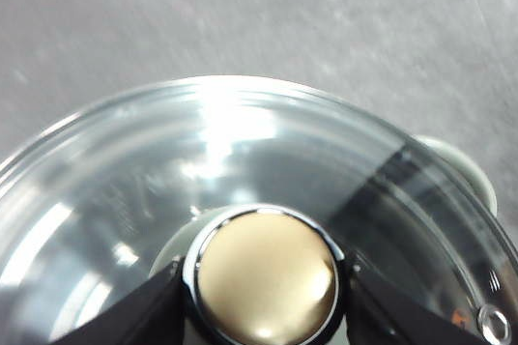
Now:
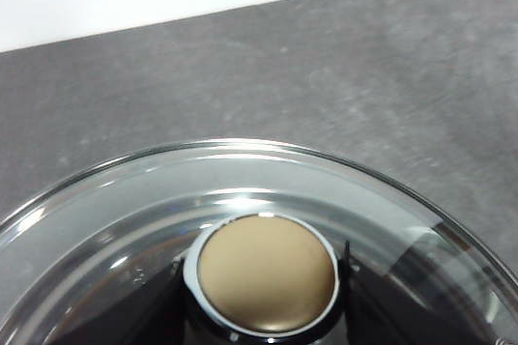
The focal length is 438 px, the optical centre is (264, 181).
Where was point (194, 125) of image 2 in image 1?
[164, 33]
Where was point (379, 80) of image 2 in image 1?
out of view
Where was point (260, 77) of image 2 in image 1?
out of view
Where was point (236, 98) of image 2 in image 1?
[209, 2]
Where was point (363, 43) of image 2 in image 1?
out of view
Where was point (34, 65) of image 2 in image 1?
out of view
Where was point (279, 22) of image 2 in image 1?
out of view
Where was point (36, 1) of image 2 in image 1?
out of view
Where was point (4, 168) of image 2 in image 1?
out of view
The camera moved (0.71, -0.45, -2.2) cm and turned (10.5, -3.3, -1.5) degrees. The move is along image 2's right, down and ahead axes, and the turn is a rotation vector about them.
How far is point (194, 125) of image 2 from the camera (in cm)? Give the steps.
In image 1: (164, 33)
Lens distortion: small
With the camera's turn undone = (164, 33) rotated by (-10.5, 3.3, 1.5) degrees = (197, 117)
Shift in y = 117 - 125 = -8 px, too small to triangulate
Depth by eye ≈ 49.5 cm
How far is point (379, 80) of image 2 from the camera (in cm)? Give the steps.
In image 1: out of view, so can't triangulate
Depth by eye ≈ 58.2 cm
